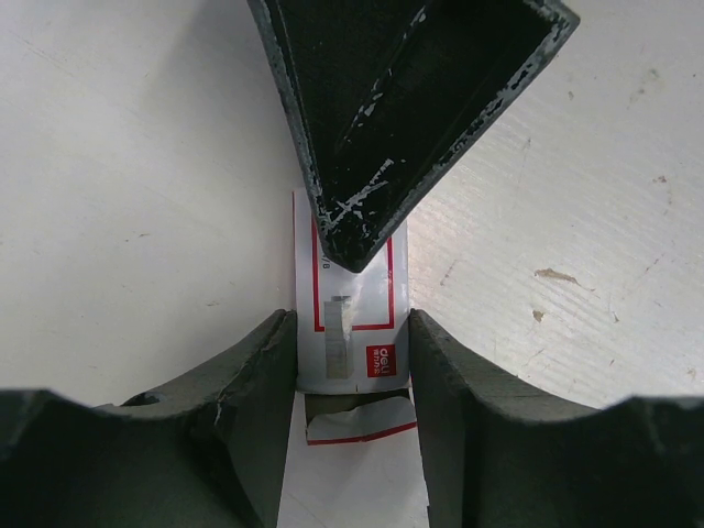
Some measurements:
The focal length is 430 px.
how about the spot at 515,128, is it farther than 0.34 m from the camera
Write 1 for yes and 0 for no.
0
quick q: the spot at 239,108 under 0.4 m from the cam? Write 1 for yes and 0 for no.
1
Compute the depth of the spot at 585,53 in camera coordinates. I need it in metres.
Approximately 0.167 m
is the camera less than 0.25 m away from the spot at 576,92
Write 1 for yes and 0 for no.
1
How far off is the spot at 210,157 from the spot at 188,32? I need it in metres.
Approximately 0.050 m
